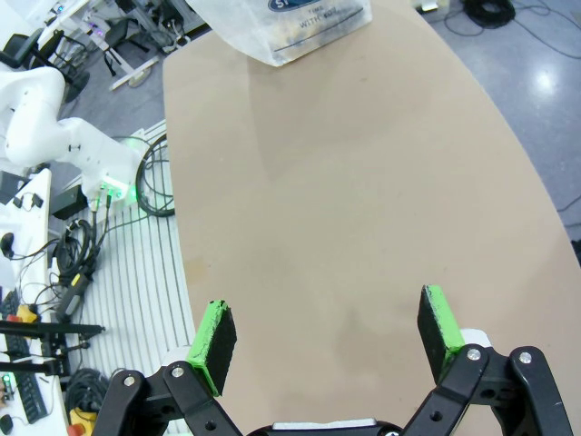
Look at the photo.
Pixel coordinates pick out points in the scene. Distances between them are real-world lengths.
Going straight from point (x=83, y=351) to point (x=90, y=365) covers 4 cm.
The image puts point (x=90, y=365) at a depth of 69 cm.
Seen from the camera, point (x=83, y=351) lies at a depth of 71 cm.
